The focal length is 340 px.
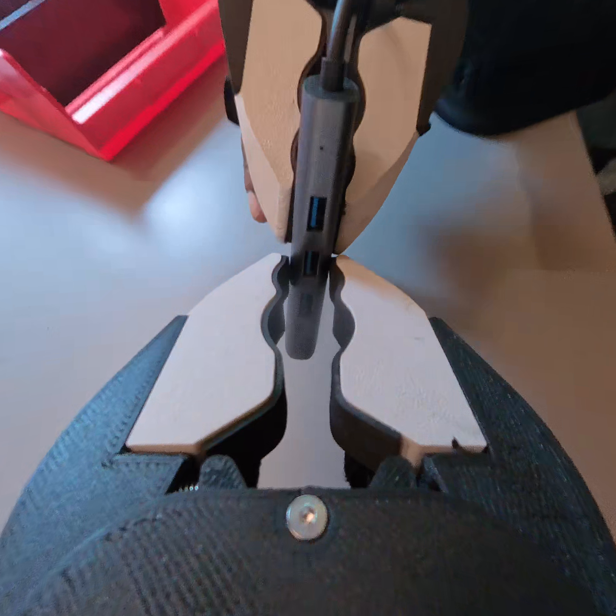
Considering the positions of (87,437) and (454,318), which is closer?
(87,437)

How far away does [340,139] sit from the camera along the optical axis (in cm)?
9.1

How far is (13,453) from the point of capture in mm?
222

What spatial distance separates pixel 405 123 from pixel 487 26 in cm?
18.7

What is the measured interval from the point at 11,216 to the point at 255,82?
292mm

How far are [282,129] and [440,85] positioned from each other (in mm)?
64

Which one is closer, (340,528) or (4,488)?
(340,528)

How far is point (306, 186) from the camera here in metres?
0.10

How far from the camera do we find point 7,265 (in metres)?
0.27

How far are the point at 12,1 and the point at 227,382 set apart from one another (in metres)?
0.50

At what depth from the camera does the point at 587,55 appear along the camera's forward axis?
0.820 feet

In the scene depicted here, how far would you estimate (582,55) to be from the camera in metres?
0.25

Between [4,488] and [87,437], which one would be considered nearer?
[87,437]

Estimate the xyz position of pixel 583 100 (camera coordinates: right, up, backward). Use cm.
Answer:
(23.9, 18.2, -28.2)

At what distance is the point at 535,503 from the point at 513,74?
0.34 m

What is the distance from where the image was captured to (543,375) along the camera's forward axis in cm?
21.7

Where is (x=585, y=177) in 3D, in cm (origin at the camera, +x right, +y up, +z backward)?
(22.2, 10.5, -26.4)

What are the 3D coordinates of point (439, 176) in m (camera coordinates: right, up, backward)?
(0.110, 0.111, -0.275)

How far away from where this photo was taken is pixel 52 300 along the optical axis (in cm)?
25.8

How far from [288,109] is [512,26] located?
8.93 inches

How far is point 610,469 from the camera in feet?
0.65
